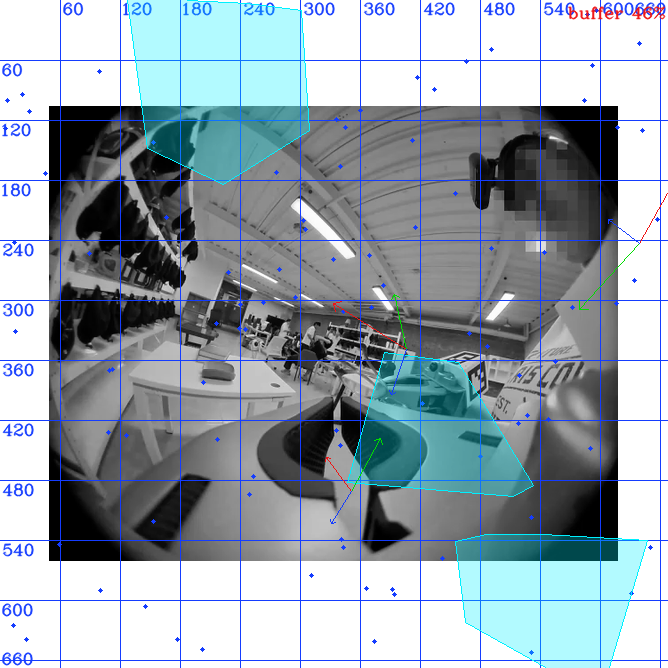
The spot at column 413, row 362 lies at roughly 11.2 ft from the camera.
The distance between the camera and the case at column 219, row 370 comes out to 1.7 ft.
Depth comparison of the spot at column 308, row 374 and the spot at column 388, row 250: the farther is the spot at column 308, row 374.
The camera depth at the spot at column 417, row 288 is 9.2 ft.
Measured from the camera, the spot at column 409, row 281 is 8.9 ft away.
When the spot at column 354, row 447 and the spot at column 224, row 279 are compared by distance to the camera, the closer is the spot at column 354, row 447.
